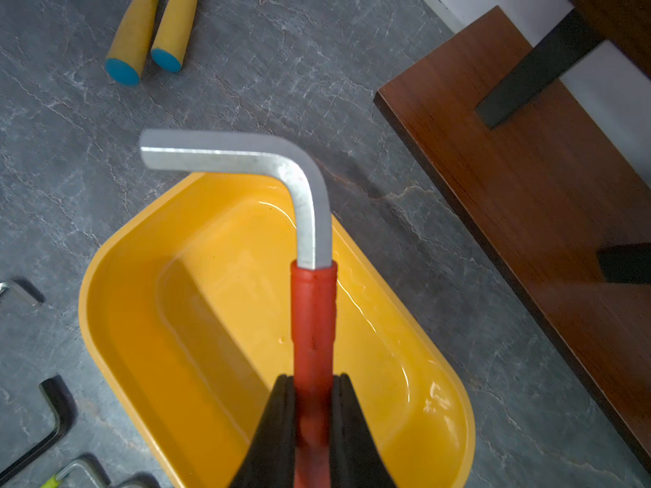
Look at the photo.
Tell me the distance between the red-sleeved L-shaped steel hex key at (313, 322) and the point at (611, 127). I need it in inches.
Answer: 12.9 in
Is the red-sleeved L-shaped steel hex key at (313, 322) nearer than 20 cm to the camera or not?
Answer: yes
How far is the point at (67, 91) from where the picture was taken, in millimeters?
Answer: 233 mm
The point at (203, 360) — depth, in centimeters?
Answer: 21.8 cm
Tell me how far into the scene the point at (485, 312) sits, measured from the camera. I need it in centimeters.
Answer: 24.8 cm
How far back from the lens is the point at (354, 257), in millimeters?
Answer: 186 mm
